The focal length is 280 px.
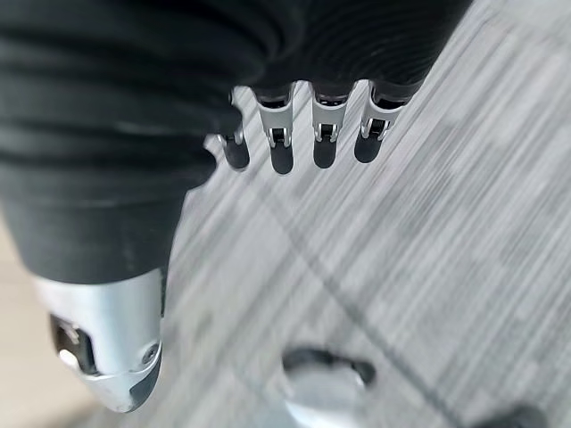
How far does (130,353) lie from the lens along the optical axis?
8.3cm

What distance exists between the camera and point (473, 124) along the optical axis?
568 millimetres

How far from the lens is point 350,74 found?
0.261ft

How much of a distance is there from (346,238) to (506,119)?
39.1cm

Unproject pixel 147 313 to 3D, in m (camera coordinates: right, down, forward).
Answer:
(-0.035, 0.024, 0.079)

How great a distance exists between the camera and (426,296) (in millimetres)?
531

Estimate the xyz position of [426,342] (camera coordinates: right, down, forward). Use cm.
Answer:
(28.3, 21.1, 51.7)

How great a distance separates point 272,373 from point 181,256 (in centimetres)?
32.2

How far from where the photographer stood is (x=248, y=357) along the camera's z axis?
579 millimetres

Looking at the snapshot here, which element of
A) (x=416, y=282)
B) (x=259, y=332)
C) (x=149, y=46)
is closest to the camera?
(x=149, y=46)

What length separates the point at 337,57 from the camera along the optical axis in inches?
2.84

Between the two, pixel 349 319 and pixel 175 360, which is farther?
pixel 175 360

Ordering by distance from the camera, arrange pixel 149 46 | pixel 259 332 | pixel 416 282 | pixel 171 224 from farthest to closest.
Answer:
pixel 259 332
pixel 416 282
pixel 171 224
pixel 149 46

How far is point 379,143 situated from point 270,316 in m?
0.49

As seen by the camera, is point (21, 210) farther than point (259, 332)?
No

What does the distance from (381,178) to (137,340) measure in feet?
1.93

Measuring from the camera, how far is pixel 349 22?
2.39 inches

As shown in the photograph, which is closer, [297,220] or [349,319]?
[349,319]

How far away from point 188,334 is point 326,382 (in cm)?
30.2

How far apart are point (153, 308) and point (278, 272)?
0.52 meters

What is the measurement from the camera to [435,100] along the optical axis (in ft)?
1.94

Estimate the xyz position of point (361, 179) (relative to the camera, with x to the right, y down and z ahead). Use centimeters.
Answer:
(19.0, -10.2, 59.6)

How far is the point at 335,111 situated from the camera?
5.76 inches
